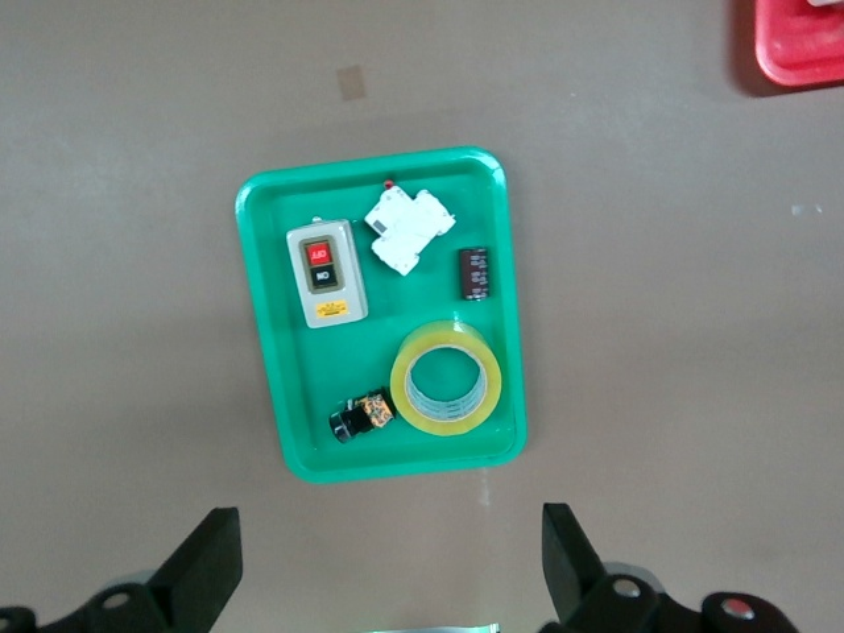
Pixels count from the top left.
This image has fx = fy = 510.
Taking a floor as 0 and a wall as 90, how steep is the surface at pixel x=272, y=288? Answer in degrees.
roughly 61°

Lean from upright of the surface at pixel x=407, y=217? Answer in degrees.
roughly 86°

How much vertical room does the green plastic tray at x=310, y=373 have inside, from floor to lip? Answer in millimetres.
roughly 28 mm

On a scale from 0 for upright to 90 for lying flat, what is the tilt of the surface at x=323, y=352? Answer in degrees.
roughly 89°

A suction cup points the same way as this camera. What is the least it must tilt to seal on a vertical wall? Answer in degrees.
roughly 77°

